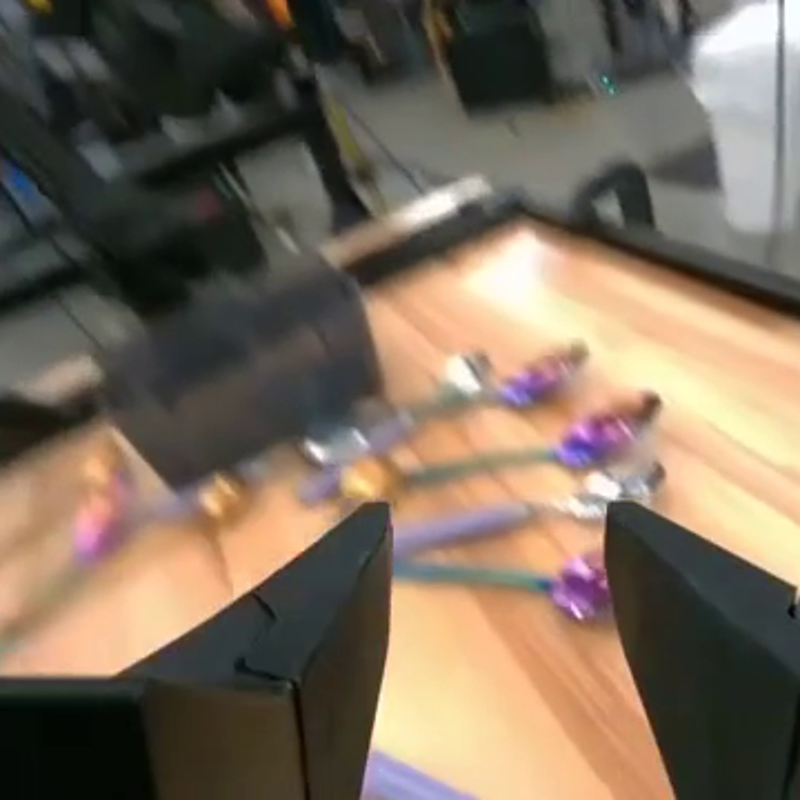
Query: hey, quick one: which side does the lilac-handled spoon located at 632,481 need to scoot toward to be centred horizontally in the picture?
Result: left
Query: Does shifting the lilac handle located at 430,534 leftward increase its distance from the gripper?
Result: yes
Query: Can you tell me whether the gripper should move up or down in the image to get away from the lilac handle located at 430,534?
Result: up
